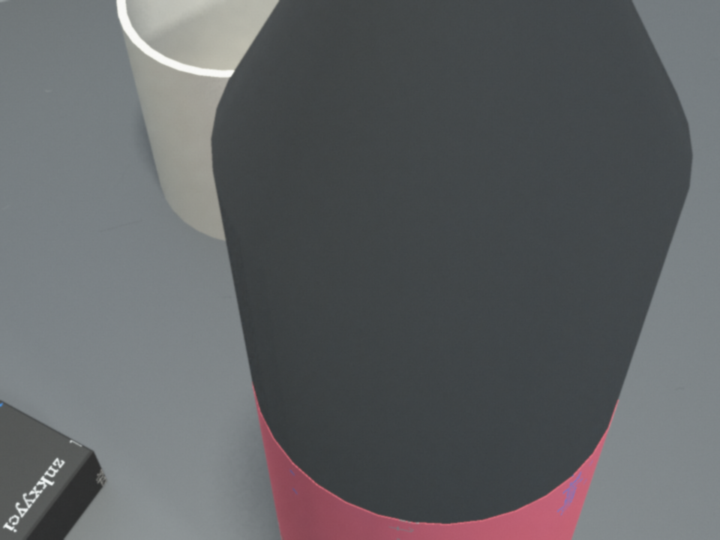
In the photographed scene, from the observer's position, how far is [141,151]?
1.707 ft

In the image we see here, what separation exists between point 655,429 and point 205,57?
24.7cm

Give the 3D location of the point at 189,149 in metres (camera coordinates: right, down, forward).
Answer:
(-0.066, -0.047, 0.448)

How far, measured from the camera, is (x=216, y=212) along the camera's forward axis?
476 millimetres

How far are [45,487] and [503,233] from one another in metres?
0.266

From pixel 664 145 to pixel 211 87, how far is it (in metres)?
0.246

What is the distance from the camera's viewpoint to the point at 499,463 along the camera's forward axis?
23.0 centimetres

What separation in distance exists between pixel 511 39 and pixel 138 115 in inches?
15.30

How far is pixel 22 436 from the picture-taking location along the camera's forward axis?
41.0cm

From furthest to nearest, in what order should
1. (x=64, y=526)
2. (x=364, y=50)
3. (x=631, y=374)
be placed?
(x=631, y=374) → (x=64, y=526) → (x=364, y=50)

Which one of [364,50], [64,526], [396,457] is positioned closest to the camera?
[364,50]

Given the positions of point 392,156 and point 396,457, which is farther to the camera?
point 396,457

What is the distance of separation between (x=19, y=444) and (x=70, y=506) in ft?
0.092

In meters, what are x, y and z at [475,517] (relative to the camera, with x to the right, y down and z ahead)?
(0.025, 0.053, 0.250)

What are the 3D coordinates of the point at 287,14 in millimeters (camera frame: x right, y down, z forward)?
(-12, -41, 188)

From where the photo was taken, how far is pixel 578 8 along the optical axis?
0.171m

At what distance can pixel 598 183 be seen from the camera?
0.601 ft

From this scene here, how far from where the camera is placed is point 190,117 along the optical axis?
43.1 cm

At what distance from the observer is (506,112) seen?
172 mm

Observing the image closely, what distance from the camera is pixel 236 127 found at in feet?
0.660

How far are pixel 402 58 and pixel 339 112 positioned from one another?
0.014 m

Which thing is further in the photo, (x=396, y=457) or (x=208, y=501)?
(x=208, y=501)
